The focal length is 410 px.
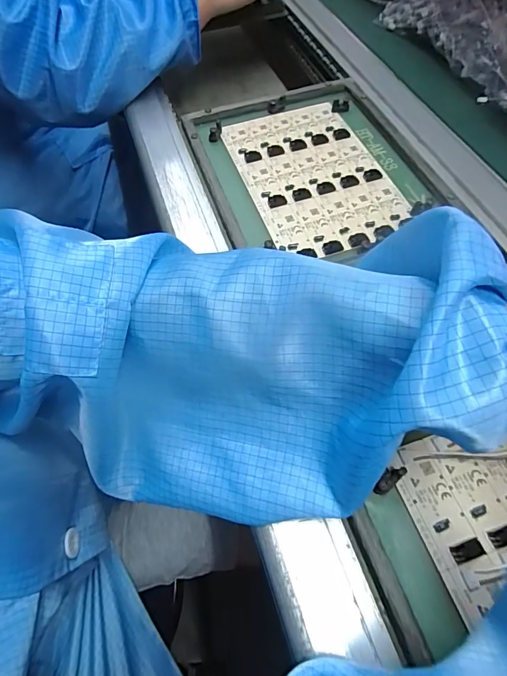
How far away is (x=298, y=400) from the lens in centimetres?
23.7

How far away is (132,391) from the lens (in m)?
0.263

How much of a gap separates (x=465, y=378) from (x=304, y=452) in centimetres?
10.4

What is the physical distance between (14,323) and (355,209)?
0.949ft

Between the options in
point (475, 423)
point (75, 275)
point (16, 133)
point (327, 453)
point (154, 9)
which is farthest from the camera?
point (16, 133)

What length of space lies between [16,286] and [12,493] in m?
0.131

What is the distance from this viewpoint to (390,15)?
49.4 cm

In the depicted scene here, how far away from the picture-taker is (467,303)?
17.7cm

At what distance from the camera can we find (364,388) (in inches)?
8.63

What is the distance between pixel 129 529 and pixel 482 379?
375 mm

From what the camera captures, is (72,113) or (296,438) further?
(72,113)

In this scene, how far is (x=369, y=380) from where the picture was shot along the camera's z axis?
21.5 centimetres

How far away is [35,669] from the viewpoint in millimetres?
366

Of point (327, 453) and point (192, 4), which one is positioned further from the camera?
point (192, 4)

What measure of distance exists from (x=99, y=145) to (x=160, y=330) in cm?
53.2

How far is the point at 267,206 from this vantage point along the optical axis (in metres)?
0.365

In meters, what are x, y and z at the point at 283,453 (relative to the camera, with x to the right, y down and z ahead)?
(0.016, 0.064, 0.249)

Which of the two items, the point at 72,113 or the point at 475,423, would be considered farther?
the point at 72,113

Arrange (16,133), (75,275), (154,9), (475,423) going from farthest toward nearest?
(16,133)
(154,9)
(75,275)
(475,423)

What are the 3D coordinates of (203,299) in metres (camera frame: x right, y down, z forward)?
(-0.028, -0.024, 0.226)

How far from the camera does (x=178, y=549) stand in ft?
1.445

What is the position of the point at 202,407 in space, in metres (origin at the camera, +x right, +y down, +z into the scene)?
(-0.033, 0.040, 0.260)

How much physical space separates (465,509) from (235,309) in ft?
0.594
